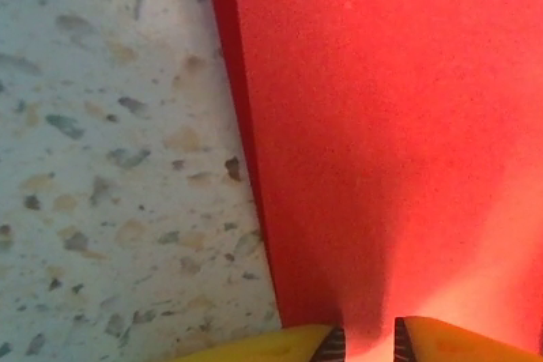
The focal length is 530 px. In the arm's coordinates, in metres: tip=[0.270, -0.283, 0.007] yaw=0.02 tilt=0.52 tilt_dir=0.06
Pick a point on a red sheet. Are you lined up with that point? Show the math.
Red sheet: at (482, 44)
Going straight down, the gripper lands at: (356, 338)
Gap right in the picture ≈ 0.021 m
Gap up in the picture ≈ 0.050 m
Picture right, in the arm's axes = (cos(yaw), sin(yaw)) = (cos(0.02), sin(0.02)) = (1.000, 0.020)
Picture up, in the arm's axes = (-sin(yaw), cos(yaw)) = (-0.020, 1.000)
Move = gap right × picture right + gap up × picture up = 0.021 × (1.000, 0.020) + 0.050 × (-0.020, 1.000) = (0.020, 0.050) m
Target = tip + move = (0.270, -0.283) + (0.020, 0.050) = (0.290, -0.233) m
Distance to move = √(0.020² + 0.050²) = 0.054 m
Lined up (within 0.02 m)? 0.054 ≥ 0.02, so no
